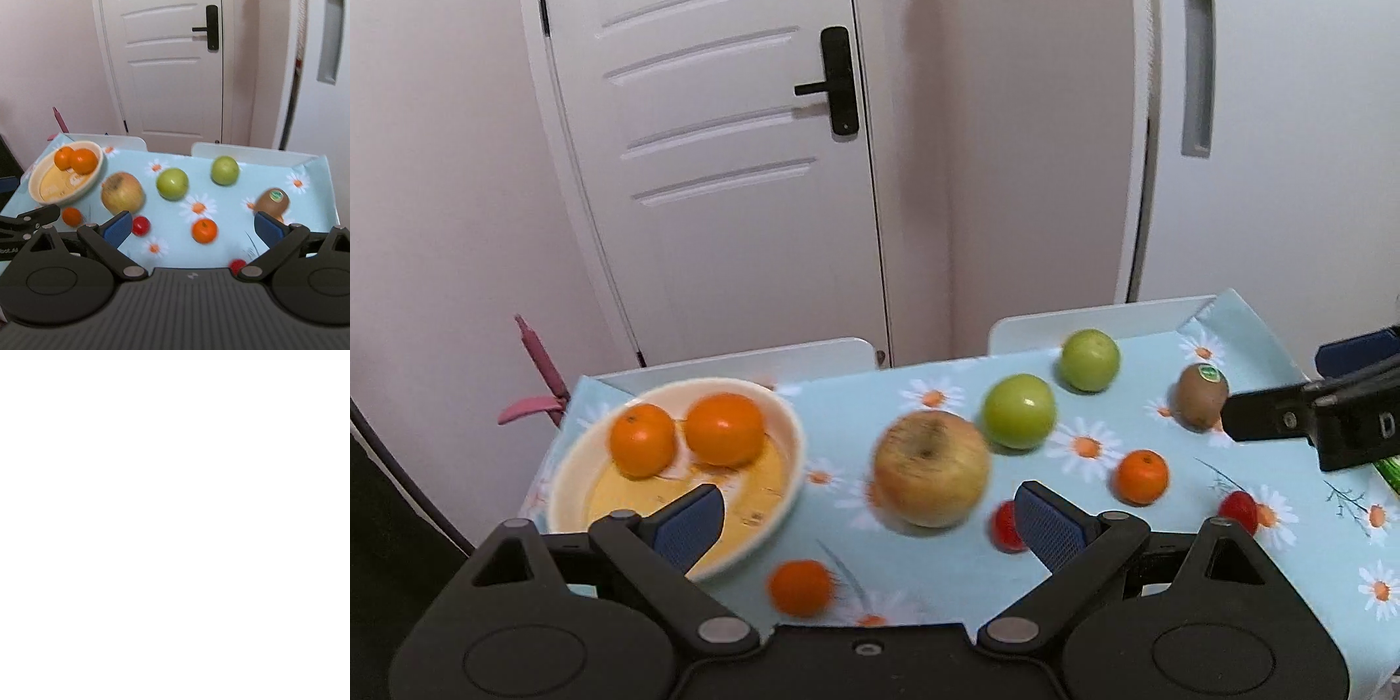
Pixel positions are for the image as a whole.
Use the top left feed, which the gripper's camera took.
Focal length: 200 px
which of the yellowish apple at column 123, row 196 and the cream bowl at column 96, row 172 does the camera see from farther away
the cream bowl

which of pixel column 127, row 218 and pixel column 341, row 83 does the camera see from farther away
pixel column 341, row 83

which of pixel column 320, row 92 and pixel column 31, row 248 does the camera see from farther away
pixel column 320, row 92

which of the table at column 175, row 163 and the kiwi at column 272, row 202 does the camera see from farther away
the table

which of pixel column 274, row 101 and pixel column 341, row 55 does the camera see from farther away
pixel column 274, row 101

